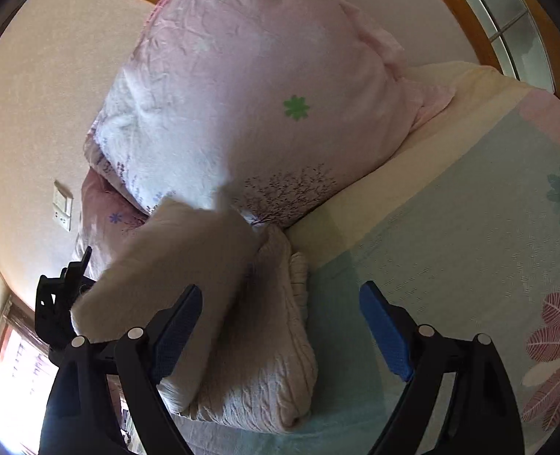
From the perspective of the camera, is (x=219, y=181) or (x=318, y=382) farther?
(x=219, y=181)

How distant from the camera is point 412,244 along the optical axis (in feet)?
0.496

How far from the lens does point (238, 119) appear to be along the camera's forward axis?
184 millimetres

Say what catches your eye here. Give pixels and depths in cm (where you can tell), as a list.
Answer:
- cream cable-knit sweater [260,349]
- wall switch [63,206]
- pastel patchwork bedspread [466,224]: 11.2 cm

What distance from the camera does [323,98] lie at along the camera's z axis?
170mm

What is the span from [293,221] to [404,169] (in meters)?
0.148

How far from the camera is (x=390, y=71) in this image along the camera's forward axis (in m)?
0.179

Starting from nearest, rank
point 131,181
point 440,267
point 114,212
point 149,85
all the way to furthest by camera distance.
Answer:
point 440,267 < point 149,85 < point 131,181 < point 114,212

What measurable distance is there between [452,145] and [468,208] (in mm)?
68

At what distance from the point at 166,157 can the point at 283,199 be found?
14.4 cm

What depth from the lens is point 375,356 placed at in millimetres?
128

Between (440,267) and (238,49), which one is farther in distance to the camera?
(238,49)

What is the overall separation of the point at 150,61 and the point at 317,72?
0.576 ft

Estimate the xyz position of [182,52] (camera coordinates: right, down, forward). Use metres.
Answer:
(-0.093, -0.167, 0.153)

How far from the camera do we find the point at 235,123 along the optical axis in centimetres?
18.7

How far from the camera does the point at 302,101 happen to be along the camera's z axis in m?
0.171

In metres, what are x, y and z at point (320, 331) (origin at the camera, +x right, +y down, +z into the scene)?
(0.035, 0.090, 0.179)

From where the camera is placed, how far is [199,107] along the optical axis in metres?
0.182
